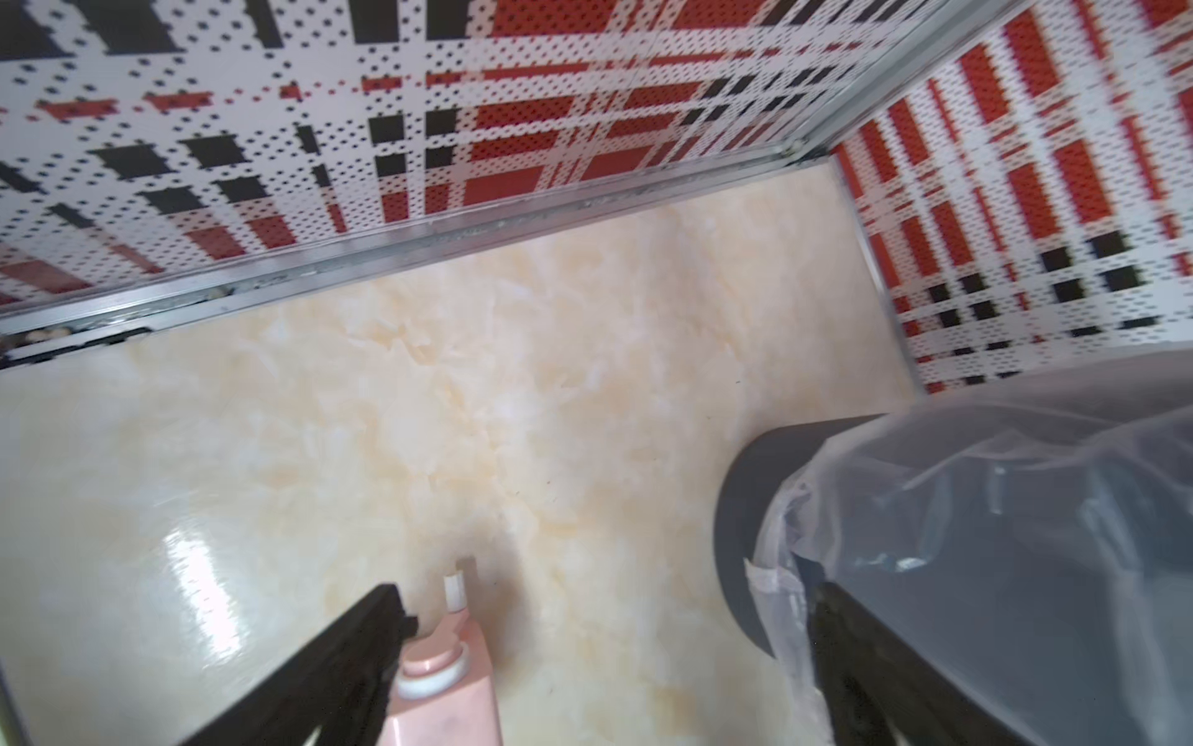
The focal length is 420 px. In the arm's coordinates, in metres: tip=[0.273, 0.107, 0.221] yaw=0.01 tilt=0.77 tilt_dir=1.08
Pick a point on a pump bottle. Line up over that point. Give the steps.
Pump bottle: pixel (445, 690)
Going straight down, the gripper lands at: (472, 505)
Offset right in the image ≈ -0.019 m
Offset up in the image ≈ -0.073 m
Image right, in the arm's axes = (cos(yaw), sin(yaw)) = (cos(0.01), sin(0.01)) = (1.000, 0.010)
Image up, in the arm's axes = (-sin(yaw), cos(yaw)) = (-0.010, 1.000)
Move = offset right · image right + offset up · image up = -0.019 · (1.000, 0.010) + (-0.073) · (-0.010, 1.000) = (-0.018, -0.073) m
New position = tip + move = (0.273, 0.107) + (-0.018, -0.073) = (0.255, 0.034) m
Length of the move = √((-0.018)² + (-0.073)²) = 0.075 m
Lined up before moving (within 0.02 m)? 0.075 ≥ 0.02, so no
